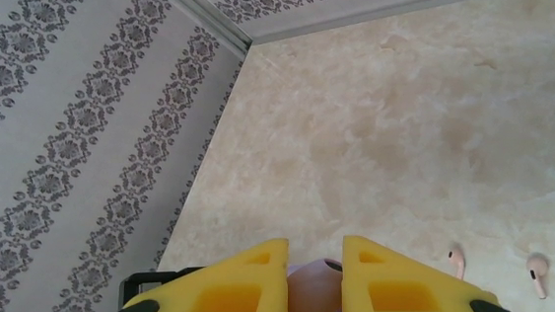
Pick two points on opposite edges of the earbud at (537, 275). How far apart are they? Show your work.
True size ~ 3.2 cm
Edges: (537, 255), (537, 293)
Size in the image = 293 - 255 = 38 px
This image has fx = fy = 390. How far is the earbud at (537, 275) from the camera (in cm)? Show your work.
Depth = focal length * true size / size in the image = 390 * 3.2 / 38 = 32.8 cm
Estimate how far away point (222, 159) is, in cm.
71.5
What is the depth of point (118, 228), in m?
0.695
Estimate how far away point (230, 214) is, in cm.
62.7
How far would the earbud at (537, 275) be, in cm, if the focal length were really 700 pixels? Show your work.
Depth = focal length * true size / size in the image = 700 * 3.2 / 38 = 58.9 cm
